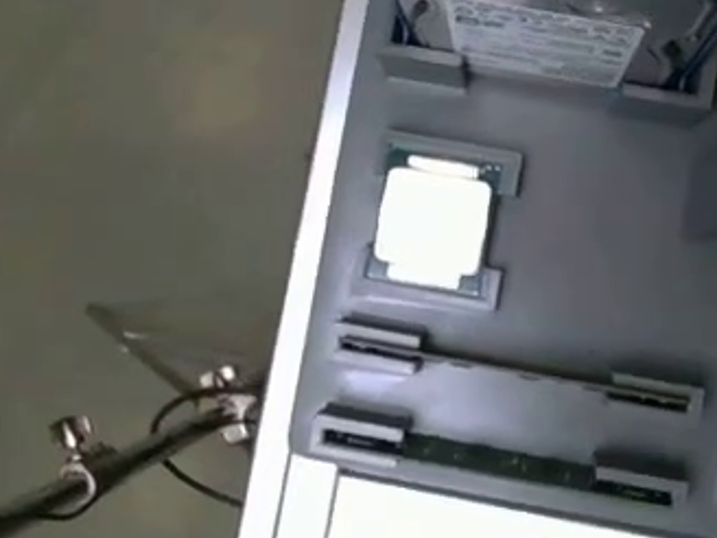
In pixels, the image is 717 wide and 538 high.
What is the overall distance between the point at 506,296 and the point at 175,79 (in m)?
1.022

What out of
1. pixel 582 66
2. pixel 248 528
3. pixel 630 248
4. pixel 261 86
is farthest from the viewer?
pixel 261 86

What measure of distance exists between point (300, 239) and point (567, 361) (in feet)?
0.398

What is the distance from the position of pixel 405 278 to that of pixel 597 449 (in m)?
0.103

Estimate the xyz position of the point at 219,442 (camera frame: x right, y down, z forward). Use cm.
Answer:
(-18.9, 24.1, 124.3)

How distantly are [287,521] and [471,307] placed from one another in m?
0.120

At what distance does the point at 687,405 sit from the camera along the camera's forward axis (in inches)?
12.41

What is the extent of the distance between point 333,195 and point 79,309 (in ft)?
3.294

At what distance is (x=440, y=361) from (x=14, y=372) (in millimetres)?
1109

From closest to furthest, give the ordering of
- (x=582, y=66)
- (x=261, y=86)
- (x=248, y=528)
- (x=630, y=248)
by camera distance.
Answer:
(x=582, y=66) → (x=630, y=248) → (x=248, y=528) → (x=261, y=86)

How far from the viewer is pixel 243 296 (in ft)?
4.077

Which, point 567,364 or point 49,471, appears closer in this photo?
point 567,364

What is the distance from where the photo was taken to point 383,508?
0.362 metres

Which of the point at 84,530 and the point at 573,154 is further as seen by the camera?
the point at 84,530

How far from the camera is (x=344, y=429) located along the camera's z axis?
33.4 cm

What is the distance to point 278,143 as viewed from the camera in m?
1.244

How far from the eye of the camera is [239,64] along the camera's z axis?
1.259 meters

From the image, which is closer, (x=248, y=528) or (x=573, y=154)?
(x=573, y=154)

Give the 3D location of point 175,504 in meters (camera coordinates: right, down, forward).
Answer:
(-0.250, 0.327, 1.255)

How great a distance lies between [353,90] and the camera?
36.0 cm

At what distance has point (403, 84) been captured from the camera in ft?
1.164

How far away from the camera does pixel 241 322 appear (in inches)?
48.88

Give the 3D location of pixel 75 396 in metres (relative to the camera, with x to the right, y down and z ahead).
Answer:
(-0.392, 0.179, 1.282)
